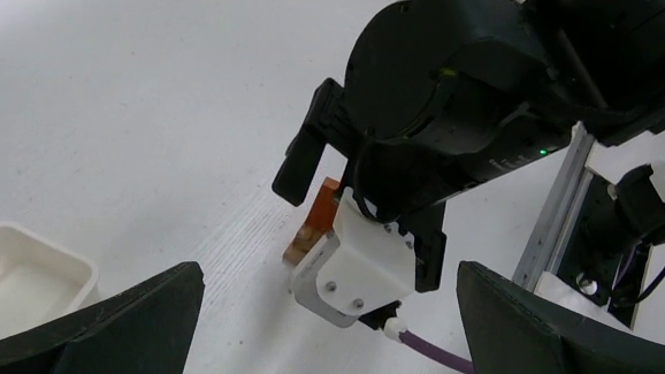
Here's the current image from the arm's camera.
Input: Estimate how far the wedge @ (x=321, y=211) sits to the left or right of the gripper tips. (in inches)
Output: left by 0.6 inches
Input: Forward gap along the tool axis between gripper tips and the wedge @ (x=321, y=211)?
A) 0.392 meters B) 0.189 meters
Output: B) 0.189 meters
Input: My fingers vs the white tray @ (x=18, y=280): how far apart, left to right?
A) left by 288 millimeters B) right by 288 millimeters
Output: A) left by 288 millimeters
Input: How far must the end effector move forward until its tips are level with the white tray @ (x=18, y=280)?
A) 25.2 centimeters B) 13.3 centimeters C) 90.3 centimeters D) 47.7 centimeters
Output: B) 13.3 centimeters
